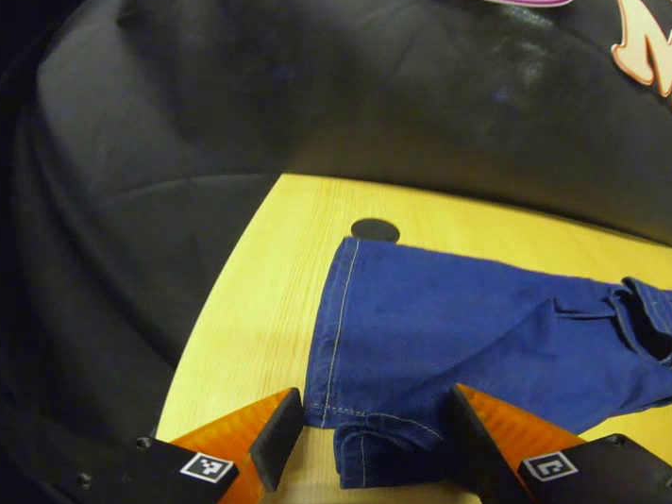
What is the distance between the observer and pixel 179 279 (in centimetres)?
55.8

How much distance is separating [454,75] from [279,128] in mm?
239

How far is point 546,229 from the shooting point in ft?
1.31

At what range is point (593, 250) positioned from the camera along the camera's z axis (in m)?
0.37

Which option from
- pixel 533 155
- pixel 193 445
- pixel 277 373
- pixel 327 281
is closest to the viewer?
pixel 193 445

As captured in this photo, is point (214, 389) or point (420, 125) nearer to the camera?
point (214, 389)

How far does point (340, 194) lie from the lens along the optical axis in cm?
41.7

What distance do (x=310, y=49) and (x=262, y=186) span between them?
0.24m

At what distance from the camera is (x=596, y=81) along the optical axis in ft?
0.76

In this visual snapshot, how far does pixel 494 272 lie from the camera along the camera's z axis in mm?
299

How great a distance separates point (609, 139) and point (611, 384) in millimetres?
406

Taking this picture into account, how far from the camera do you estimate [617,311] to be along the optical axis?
22.9 cm

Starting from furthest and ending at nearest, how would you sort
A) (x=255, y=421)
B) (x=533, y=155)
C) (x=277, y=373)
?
(x=533, y=155) → (x=277, y=373) → (x=255, y=421)

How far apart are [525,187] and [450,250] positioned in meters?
0.21

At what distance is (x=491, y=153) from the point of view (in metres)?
0.37

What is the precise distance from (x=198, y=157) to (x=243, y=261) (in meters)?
0.24

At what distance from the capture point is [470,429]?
0.325ft

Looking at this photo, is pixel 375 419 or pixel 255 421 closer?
pixel 255 421

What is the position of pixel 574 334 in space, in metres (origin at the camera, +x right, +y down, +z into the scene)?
(0.232, 0.090, 0.219)

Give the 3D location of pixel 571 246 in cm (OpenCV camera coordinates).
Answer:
(37.0, -1.6, 37.4)

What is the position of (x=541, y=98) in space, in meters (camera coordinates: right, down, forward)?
(0.258, -0.240, 0.283)

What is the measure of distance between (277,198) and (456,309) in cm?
27.1

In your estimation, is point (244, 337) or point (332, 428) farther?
point (244, 337)
